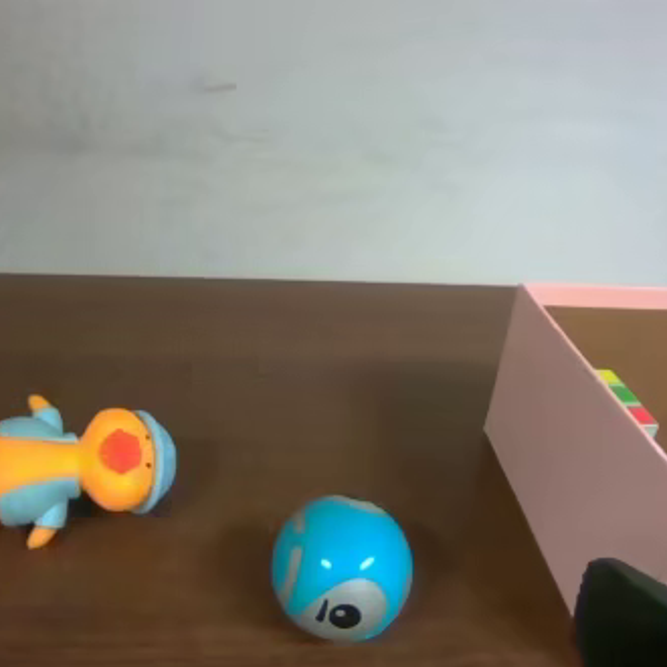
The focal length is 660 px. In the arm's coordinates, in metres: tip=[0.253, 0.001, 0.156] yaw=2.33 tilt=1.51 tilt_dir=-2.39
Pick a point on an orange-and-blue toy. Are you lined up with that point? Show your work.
Orange-and-blue toy: at (33, 463)
Spot straight below the gripper: below the image
Error right in the image: about -0.109 m
Error up in the image: about 0.180 m
Image right, in the arm's axes = (cos(yaw), sin(yaw)) = (cos(2.33), sin(2.33)) = (-0.688, 0.725)
Image up, in the arm's axes = (-sin(yaw), cos(yaw)) = (-0.725, -0.688)
Move = error right * image right + error up * image up = -0.109 * (-0.688, 0.725) + 0.180 * (-0.725, -0.688) = (-0.056, -0.203) m
New position = tip + move = (0.253, 0.001) + (-0.056, -0.203) = (0.197, -0.202) m
Distance to move = sqrt((-0.056)^2 + (-0.203)^2) = 0.211 m
Lined up (within 0.02 m)? 0.211 >= 0.02, so no
